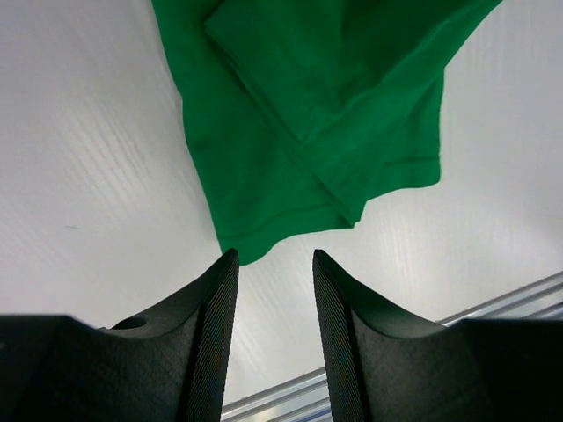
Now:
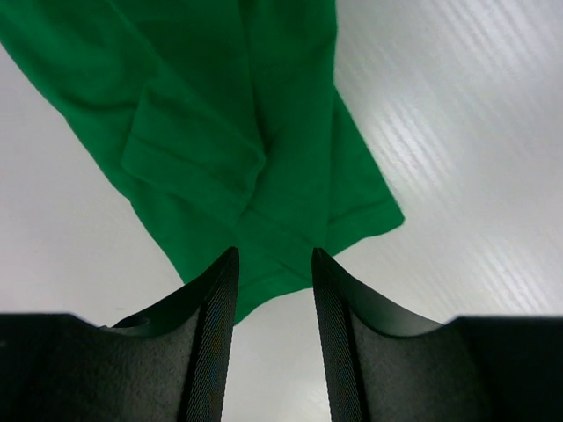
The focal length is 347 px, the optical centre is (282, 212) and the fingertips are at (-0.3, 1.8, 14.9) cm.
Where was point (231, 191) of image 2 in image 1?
[323, 109]
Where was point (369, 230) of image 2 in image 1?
[409, 182]
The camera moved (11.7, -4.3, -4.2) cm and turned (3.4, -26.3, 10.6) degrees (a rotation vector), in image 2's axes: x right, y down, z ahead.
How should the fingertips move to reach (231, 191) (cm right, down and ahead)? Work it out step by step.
Match in image 1: (323, 109)
Lens distortion: small
Without the rotation = (323, 109) rotated by (-3.4, 26.3, -10.6) degrees = (481, 93)
Parallax in x = 481 - 231 = 250 px
Pixels from centre = 481 - 282 = 199 px
Depth = (focal length × move right - pixels from centre × move ahead) / parallax = (347 × 11.7 - 199 × (-4.2)) / 250 = (4059.9 - (-835.8)) / 250 = 4895.7 / 250 = 19.6 cm
Right of the camera = (x - centre x) × depth / focal length = (231 - 282) × 19.6 / 347 = -2.9 cm
Down from the camera = (y - centre y) × depth / focal length = (191 - 212) × 19.6 / 347 = -1.2 cm
Offset = (right, down, depth) - fingertips = (-2.9, -1.2, 19.6) - (-0.3, 1.8, 14.9) = (-2.6, -3.0, 4.7) cm
Would the fingertips close on that exact spot? no
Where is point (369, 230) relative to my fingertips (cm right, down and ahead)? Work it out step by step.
Match in image 1: (409, 182)
Lens distortion: small
Without the rotation = (409, 182) rotated by (-3.4, 26.3, -10.6) degrees = (633, 147)
Parallax in x = 633 - 369 = 264 px
Pixels from centre = 633 - 282 = 351 px
Depth = (focal length × move right - pixels from centre × move ahead) / parallax = (347 × 11.7 - 351 × (-4.2)) / 264 = (4059.9 - (-1474.2)) / 264 = 5534.1 / 264 = 21.0 cm
Right of the camera = (x - centre x) × depth / focal length = (369 - 282) × 21.0 / 347 = 5.3 cm
Down from the camera = (y - centre y) × depth / focal length = (230 - 212) × 21.0 / 347 = 1.1 cm
Offset = (right, down, depth) - fingertips = (5.3, 1.1, 21.0) - (-0.3, 1.8, 14.9) = (5.6, -0.7, 6.1) cm
Would the fingertips close on that exact spot? no
